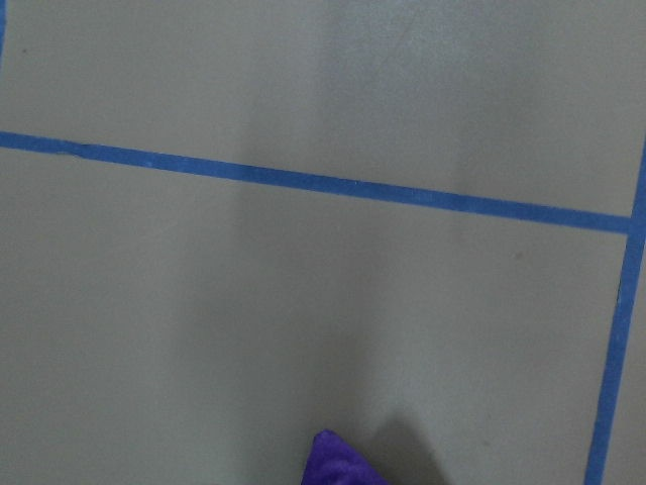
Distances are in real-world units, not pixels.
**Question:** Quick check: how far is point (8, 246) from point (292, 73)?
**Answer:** Looks like 212 millimeters.

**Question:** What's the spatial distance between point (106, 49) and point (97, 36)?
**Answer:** approx 10 millimeters

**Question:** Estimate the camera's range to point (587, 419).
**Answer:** Approximately 269 millimeters.

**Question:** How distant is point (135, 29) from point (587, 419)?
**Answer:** I get 356 millimeters.

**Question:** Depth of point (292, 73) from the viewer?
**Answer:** I'd say 279 millimeters.

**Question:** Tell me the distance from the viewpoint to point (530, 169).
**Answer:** It's about 268 millimeters away.

